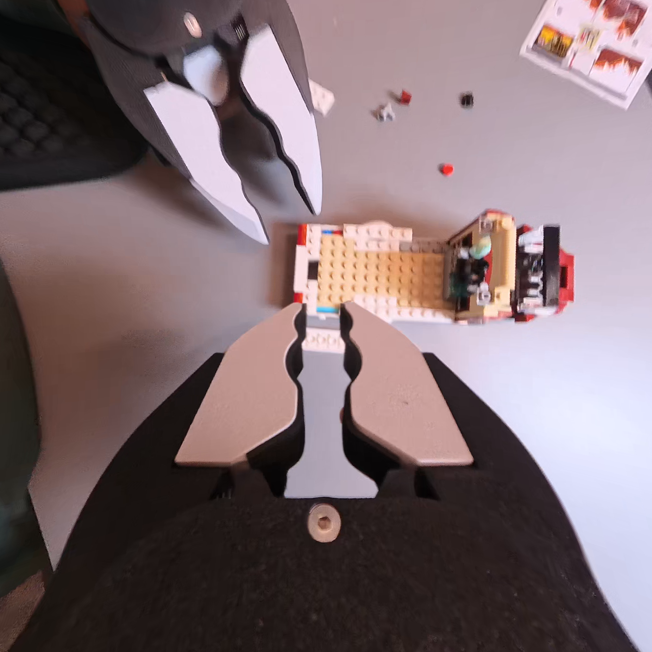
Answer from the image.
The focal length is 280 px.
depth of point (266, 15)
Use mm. 140 mm.
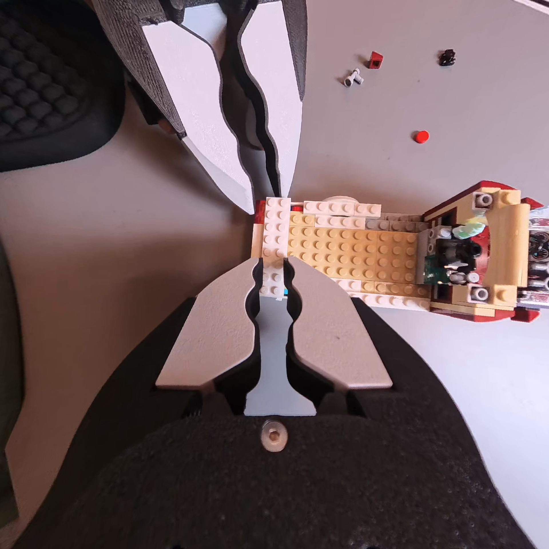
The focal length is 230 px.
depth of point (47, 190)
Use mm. 191 mm.
